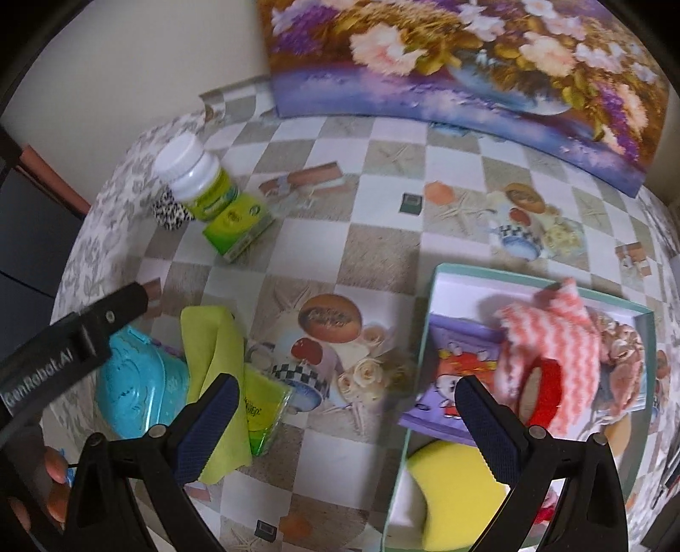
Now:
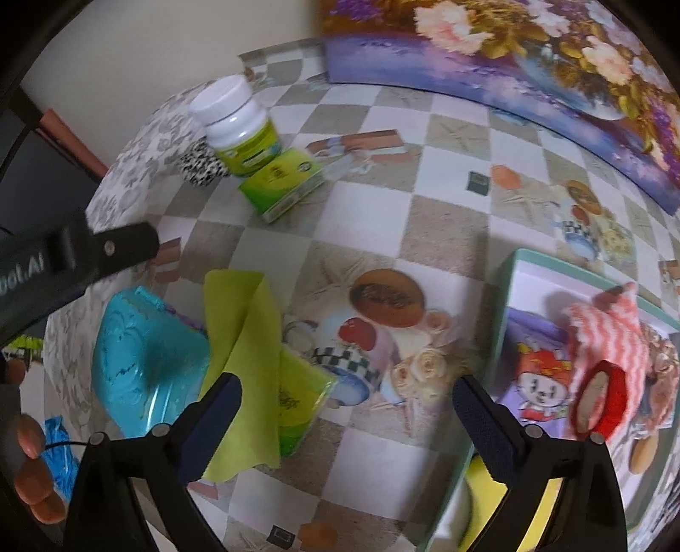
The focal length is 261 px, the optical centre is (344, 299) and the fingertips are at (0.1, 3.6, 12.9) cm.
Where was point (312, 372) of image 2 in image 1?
[271, 385]
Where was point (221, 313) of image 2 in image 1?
[196, 343]
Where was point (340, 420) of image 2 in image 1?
[299, 423]
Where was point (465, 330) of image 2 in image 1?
[399, 340]
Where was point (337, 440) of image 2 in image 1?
[299, 441]
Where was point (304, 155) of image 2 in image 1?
[255, 197]
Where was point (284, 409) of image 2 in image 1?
[251, 417]
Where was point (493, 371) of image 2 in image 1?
[418, 375]
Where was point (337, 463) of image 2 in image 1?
[301, 460]
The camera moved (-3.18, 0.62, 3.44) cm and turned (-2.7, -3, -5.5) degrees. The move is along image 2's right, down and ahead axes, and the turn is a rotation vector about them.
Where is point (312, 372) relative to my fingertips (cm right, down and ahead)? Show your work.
Match in image 1: (271, 385)
Lens distortion: too large to triangulate
Estimated depth ≈ 15.1 cm
Right of the camera ≈ -1.9 cm
Down from the camera ≈ 4.4 cm
Offset = (right, down, depth) - fingertips = (-1.9, 4.4, 15.1) - (0.1, 3.6, 12.9) = (-2.0, 0.8, 2.2) cm
Would the fingertips close on that exact spot? no
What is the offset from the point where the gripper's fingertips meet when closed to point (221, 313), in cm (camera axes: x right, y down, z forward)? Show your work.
Match in image 1: (196, 343)
Lens distortion: too large to triangulate
Estimated depth ≈ 15.9 cm
Right of the camera ≈ -8.1 cm
Down from the camera ≈ 0.9 cm
Offset = (right, down, depth) - fingertips = (-8.1, 0.9, 15.9) - (0.1, 3.6, 12.9) = (-8.2, -2.7, 3.0) cm
Would the fingertips close on that exact spot? no
